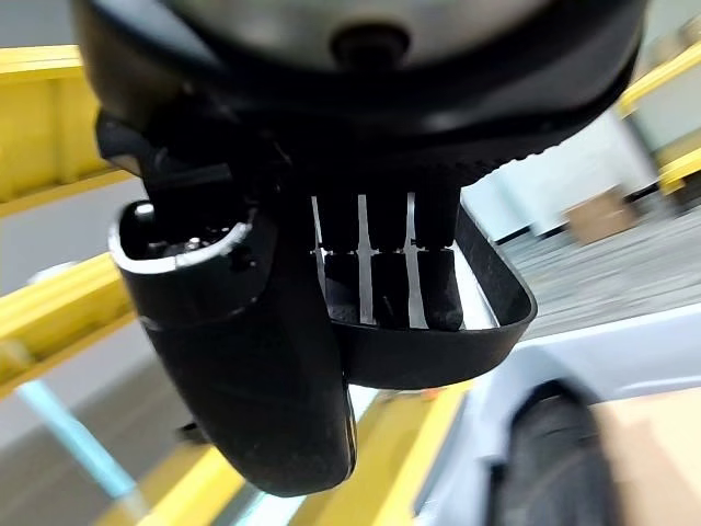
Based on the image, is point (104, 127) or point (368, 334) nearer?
point (104, 127)

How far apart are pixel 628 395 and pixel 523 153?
0.462m

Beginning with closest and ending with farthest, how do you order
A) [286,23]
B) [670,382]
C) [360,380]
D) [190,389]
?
[286,23]
[190,389]
[360,380]
[670,382]

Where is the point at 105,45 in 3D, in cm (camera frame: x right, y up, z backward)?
(-3.3, 3.1, -4.4)

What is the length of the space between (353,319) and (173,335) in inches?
1.86

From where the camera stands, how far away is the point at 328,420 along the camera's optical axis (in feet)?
0.260

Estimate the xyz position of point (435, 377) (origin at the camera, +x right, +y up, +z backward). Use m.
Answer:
(0.026, -0.032, -0.100)

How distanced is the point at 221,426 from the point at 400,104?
75mm

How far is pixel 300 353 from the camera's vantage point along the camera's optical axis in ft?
0.232

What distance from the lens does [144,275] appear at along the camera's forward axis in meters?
0.055

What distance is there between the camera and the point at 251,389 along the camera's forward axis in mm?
71

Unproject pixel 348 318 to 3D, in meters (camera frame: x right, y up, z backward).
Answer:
(-0.001, -0.014, -0.101)

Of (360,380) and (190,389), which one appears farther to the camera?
(360,380)

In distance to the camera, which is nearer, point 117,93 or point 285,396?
point 117,93

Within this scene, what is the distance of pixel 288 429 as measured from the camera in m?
0.077

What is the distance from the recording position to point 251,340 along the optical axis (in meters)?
0.066

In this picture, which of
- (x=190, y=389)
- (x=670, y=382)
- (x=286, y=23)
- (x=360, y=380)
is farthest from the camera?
(x=670, y=382)

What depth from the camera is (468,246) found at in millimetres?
155

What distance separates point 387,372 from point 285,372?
35mm

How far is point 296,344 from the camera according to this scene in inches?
2.74

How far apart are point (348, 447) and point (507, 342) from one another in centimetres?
5.7

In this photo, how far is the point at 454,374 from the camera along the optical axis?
0.101 meters
